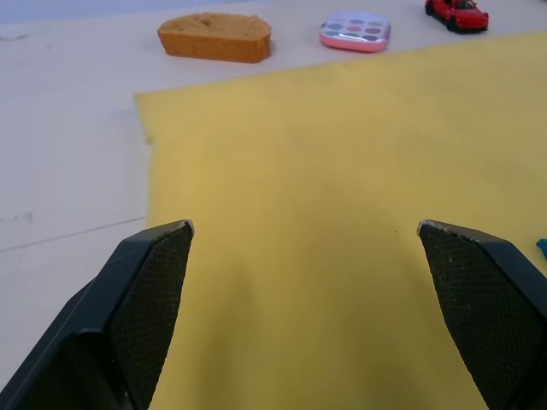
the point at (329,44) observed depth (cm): 34.1
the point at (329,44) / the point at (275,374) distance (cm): 32.4
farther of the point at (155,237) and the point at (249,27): point at (249,27)
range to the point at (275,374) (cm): 10.4
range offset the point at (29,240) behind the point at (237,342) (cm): 6.1
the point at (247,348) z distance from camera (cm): 11.0
